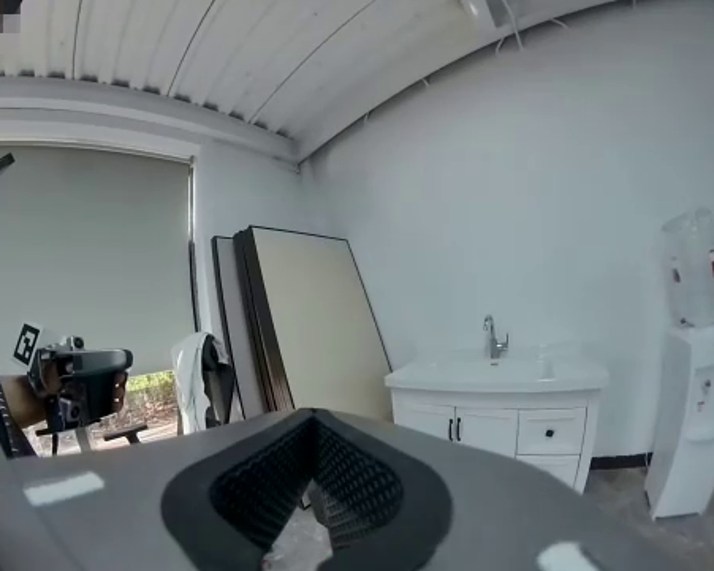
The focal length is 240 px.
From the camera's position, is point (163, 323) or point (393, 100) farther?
point (393, 100)

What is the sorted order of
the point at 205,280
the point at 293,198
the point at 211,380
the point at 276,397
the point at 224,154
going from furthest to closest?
the point at 293,198 → the point at 224,154 → the point at 205,280 → the point at 276,397 → the point at 211,380

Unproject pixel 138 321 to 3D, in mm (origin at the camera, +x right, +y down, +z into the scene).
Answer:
(-1411, 230, 1168)

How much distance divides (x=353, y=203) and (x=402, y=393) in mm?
1515

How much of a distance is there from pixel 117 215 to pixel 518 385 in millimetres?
2480

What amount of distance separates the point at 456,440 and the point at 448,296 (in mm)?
867

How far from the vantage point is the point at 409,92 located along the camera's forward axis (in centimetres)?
162.1

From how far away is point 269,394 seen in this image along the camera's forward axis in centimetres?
125.0

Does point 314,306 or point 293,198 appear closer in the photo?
point 314,306

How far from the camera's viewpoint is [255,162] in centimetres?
191.3

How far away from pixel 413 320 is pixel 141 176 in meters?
2.30

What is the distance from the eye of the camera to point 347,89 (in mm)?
1669

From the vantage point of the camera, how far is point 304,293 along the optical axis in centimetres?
145.1

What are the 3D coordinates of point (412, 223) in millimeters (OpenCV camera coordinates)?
(399, -440, 1689)

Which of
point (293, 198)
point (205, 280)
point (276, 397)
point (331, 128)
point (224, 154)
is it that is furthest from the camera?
point (293, 198)

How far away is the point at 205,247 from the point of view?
1.44 metres

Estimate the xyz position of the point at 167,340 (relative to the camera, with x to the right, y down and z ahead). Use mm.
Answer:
(-1279, 373, 1294)

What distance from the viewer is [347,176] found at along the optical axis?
2011 millimetres

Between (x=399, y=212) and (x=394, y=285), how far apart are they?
1.769 feet

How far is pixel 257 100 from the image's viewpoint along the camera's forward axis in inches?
61.32

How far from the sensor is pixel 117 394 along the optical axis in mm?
214

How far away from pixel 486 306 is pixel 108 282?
2.40 meters

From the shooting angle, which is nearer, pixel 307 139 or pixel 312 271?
pixel 312 271
